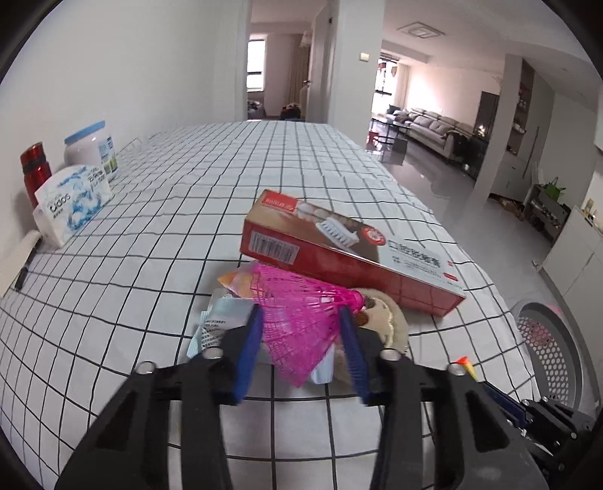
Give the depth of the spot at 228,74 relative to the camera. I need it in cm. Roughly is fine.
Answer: About 152 centimeters
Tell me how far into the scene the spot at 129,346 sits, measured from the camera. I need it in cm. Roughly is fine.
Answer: About 15 centimeters
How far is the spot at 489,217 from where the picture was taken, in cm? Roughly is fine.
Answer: About 213 centimeters
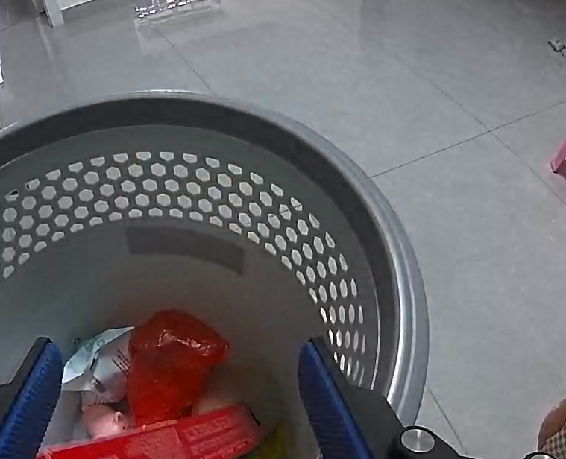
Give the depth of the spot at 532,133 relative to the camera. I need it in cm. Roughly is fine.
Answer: About 144 centimeters
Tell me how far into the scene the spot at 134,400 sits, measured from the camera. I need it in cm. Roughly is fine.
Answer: About 33 centimeters
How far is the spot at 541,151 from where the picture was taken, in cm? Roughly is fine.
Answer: About 138 centimeters
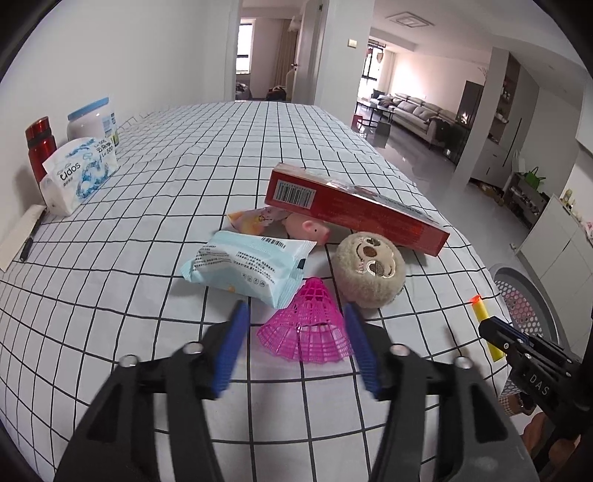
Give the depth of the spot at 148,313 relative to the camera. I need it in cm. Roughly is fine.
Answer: About 16 centimeters
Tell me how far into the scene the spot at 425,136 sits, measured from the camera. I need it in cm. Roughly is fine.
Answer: About 356 centimeters
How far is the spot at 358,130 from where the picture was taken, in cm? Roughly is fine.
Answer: About 348 centimeters
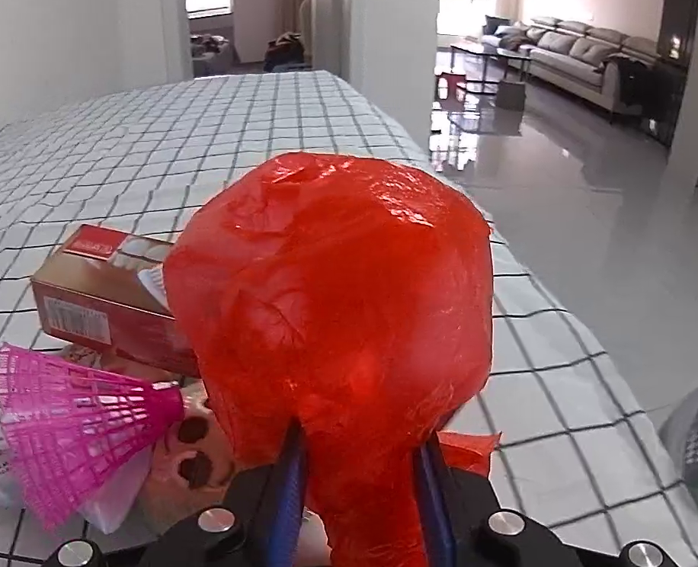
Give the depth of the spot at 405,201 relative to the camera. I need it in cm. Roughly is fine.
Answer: About 11 centimeters
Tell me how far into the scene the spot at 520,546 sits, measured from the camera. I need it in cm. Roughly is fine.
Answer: About 6 centimeters
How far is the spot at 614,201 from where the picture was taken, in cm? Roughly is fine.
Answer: About 228 centimeters
